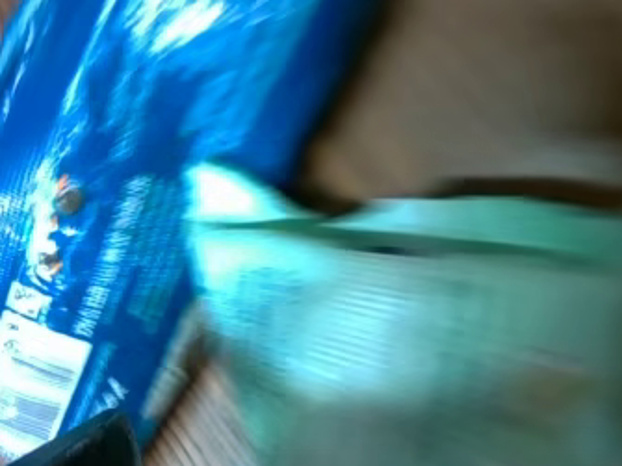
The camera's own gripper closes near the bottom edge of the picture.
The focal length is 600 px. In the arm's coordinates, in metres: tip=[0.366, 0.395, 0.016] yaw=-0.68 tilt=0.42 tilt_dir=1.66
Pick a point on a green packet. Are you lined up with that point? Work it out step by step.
Green packet: pixel (448, 329)
Going straight down, the gripper lands at: (435, 387)
Error right in the picture ~ 0.002 m
Error up in the picture ~ 0.012 m
Picture right, in the arm's axes = (cos(yaw), sin(yaw)) = (cos(-0.68), sin(-0.68)) = (0.778, -0.629)
Picture up, in the arm's axes = (-sin(yaw), cos(yaw)) = (0.629, 0.778)
Move = error right * picture right + error up * picture up = 0.002 * (0.778, -0.629) + 0.012 * (0.629, 0.778) = (0.009, 0.008) m
Target = tip + move = (0.366, 0.395) + (0.009, 0.008) = (0.375, 0.403) m
Distance to move = sqrt(0.009**2 + 0.008**2) = 0.012 m
Lined up (within 0.02 m)? 0.012 < 0.02, so yes
